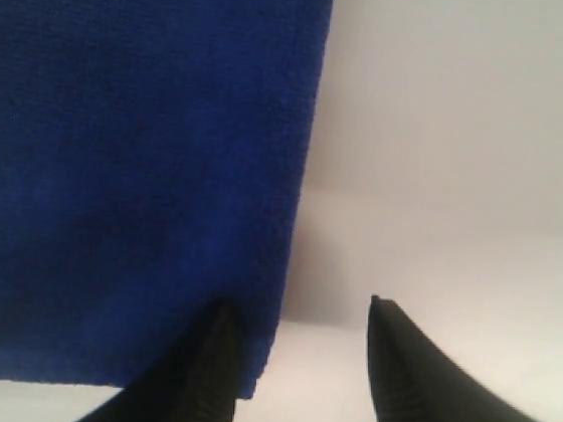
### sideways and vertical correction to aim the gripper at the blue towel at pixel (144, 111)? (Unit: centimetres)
3.6 centimeters left, 5.2 centimeters up.

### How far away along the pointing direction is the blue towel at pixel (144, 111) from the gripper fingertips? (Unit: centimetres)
1.0 centimeters.

